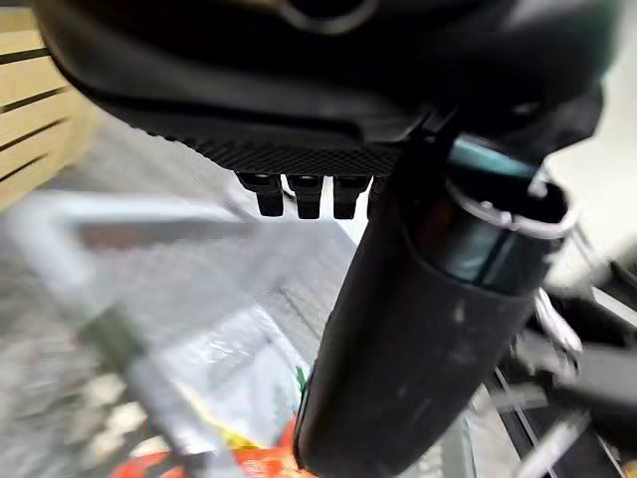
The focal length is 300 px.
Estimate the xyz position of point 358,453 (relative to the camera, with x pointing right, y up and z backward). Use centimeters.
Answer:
(0.7, -5.5, -8.2)

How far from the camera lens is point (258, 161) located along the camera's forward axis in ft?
0.273

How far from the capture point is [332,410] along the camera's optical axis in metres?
0.080

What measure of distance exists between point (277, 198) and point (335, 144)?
9.8 centimetres

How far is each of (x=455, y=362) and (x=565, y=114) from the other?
4.9 centimetres

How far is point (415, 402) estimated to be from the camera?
0.225ft

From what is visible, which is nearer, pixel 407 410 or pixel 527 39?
pixel 527 39

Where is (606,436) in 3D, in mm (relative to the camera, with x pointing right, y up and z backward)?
(229, -155, -251)

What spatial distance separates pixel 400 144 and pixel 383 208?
1.5cm

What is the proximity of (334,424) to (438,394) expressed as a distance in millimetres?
31

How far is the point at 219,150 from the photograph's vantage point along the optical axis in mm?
77

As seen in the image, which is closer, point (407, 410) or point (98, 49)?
point (98, 49)

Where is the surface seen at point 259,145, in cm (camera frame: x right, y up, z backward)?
(-1.8, 2.5, -7.2)

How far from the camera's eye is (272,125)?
6.0 centimetres

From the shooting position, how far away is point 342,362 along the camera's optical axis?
0.072 m

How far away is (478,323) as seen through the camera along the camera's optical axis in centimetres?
5.6

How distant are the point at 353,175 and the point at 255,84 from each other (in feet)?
0.139

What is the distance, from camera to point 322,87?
0.050m

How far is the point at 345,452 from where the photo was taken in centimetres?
8.4

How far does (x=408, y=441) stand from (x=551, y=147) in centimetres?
7.1

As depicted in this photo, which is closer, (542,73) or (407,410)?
(542,73)
